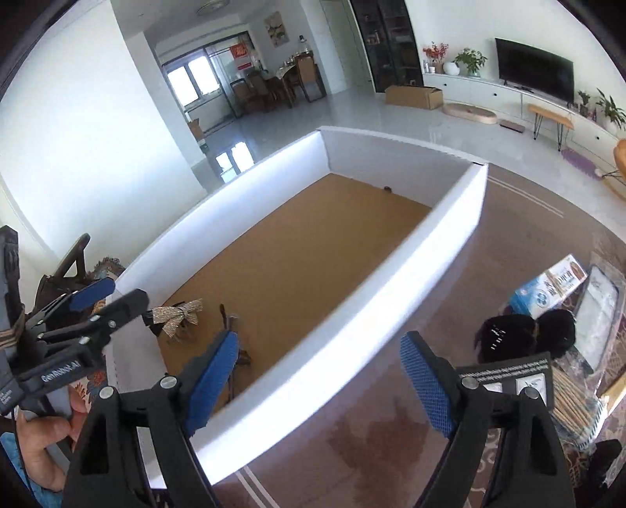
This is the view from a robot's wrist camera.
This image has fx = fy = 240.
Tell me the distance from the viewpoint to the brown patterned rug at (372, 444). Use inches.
Close to 6.6 inches.
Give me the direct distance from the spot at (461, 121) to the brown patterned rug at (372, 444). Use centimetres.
It's about 262.0 centimetres.
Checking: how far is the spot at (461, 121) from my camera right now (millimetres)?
That's 1733 millimetres.
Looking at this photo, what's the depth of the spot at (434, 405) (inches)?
The camera is 2.6 inches from the spot at (434, 405).
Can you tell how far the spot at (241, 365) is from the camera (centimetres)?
It's 25.3 centimetres away.
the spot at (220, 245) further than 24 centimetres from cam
yes
